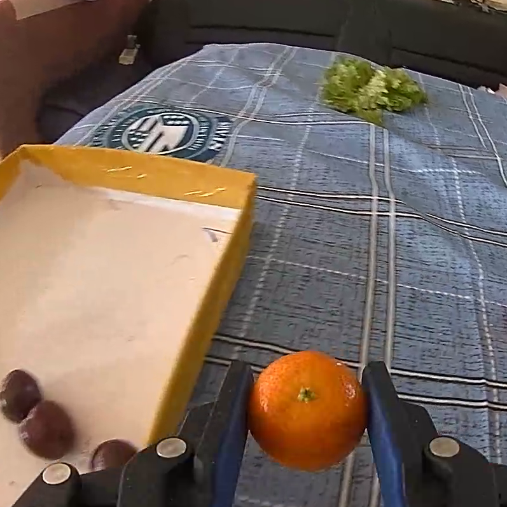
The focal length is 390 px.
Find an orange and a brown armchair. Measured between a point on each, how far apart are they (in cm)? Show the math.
Orange: pixel (308, 403), depth ~ 9.9 cm
Brown armchair: pixel (35, 39), depth ~ 88.2 cm
Offset in the image plane ~ 119.7 cm
Depth offset = 88.2 - 9.9 = 78.3 cm
Straight-line distance = sqrt(offset in the image plane**2 + depth offset**2) = sqrt(119.7**2 + 78.3**2) = 143.0 cm
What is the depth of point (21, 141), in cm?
103.6
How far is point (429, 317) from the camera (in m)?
0.245
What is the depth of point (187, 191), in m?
0.283
